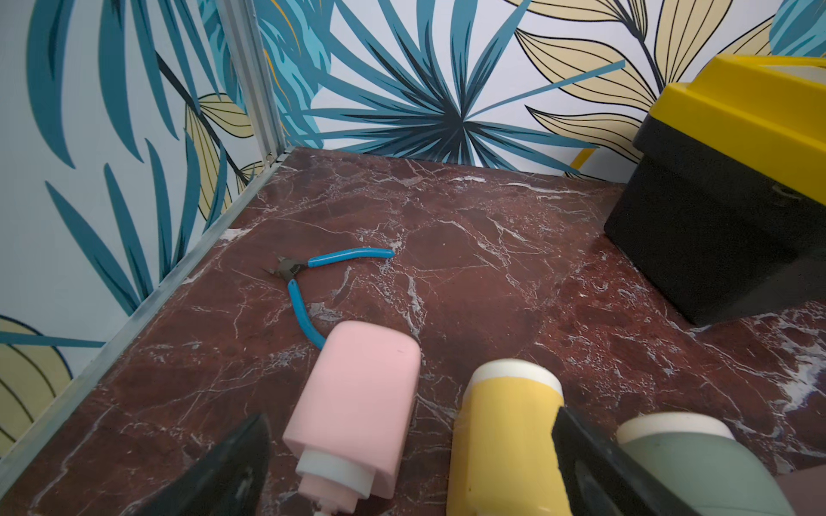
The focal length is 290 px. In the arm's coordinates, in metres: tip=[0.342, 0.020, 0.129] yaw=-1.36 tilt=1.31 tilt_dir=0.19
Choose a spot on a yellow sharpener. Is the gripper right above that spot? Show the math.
Yellow sharpener: pixel (504, 437)
Spot straight below the gripper: (402, 464)
Gap right in the picture ~ 0.045 m
Gap up in the picture ~ 0.008 m
Picture right, in the arm's axes = (cos(yaw), sin(yaw)) = (cos(-1.36), sin(-1.36)) = (0.209, -0.978)
Picture up, in the arm's axes = (-sin(yaw), cos(yaw)) = (0.978, 0.209)
Move = gap right * picture right + gap up * picture up = 0.045 * (0.209, -0.978) + 0.008 * (0.978, 0.209) = (0.017, -0.042) m
Goal = tip + move = (0.342, 0.020) + (0.017, -0.042) = (0.359, -0.022) m
Distance to move = sqrt(0.017**2 + (-0.042)**2) = 0.045 m
Lined up (within 0.02 m)? 0.045 >= 0.02, so no
